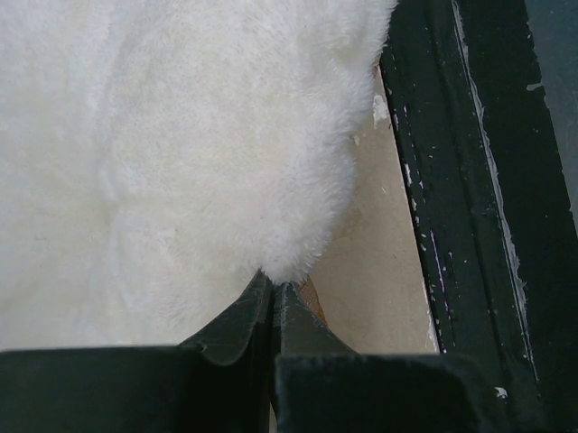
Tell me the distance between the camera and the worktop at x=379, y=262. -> Its depth is about 27.7 cm.
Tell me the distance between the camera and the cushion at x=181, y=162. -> Its depth is about 17.3 cm.
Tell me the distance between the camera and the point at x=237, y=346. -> Its depth is about 7.3 cm.
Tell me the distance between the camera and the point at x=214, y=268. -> Its depth is about 16.1 cm.
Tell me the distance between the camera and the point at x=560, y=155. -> Its depth is about 25.7 cm.
